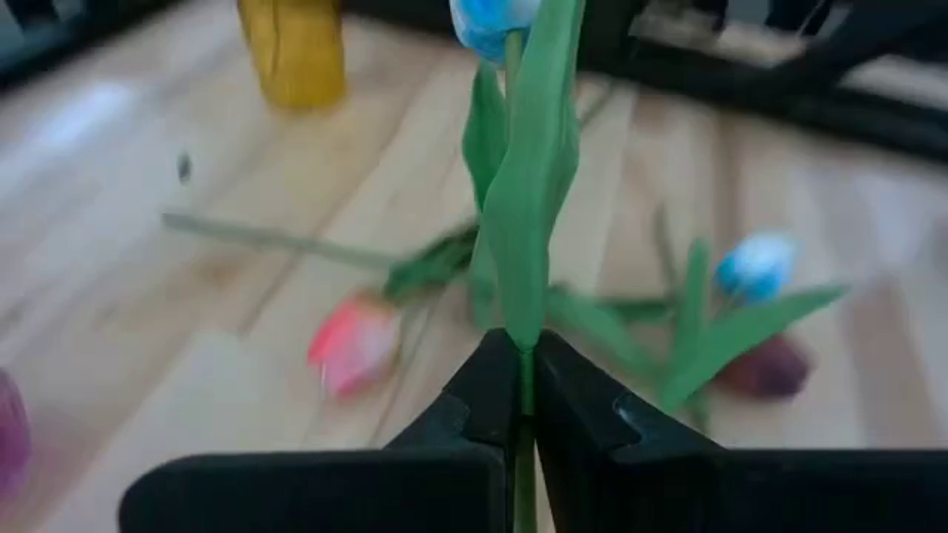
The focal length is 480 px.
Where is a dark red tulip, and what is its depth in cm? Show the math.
Pixel: (765, 376)
Edge pixels: (737, 393), (803, 354)
Apparent size = sqrt((803 - 737)^2 + (393 - 354)^2) = 77 px
True size ≈ 3.4 cm
Distance = focal length * true size / apparent size = 480 * 3.4 / 77 = 21.2 cm
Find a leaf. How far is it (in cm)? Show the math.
Pixel: (578, 313)
Edge pixels: (596, 344), (615, 314)
Apparent size = sqrt((615 - 596)^2 + (344 - 314)^2) = 36 px
True size ≈ 1.8 cm
Distance = focal length * true size / apparent size = 480 * 1.8 / 36 = 24.0 cm
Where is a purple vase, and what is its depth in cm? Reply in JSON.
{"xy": [15, 424], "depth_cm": 16.8}
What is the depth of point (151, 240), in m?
0.26
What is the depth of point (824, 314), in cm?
27.1
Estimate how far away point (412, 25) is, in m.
0.43
